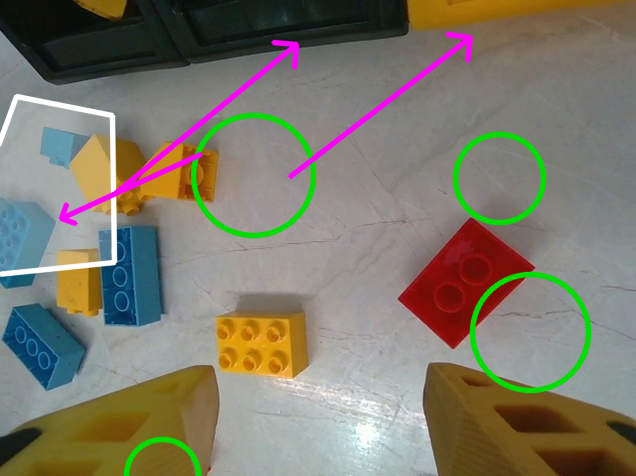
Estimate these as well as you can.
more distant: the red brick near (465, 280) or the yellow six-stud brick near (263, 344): the yellow six-stud brick
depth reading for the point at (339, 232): 21.1 cm
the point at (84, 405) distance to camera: 7.0 cm
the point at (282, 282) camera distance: 22.6 cm
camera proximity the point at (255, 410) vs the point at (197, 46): the point at (197, 46)
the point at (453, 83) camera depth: 18.5 cm
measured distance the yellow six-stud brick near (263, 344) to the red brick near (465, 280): 10.9 cm
